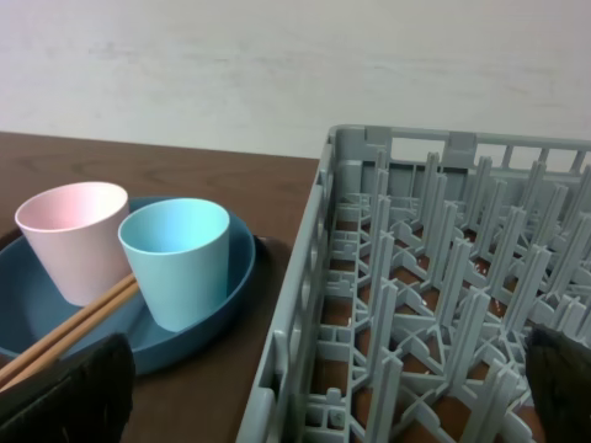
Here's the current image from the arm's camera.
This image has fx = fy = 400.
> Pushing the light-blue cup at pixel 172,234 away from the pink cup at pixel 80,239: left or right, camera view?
right
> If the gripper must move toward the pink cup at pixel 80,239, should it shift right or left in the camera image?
left
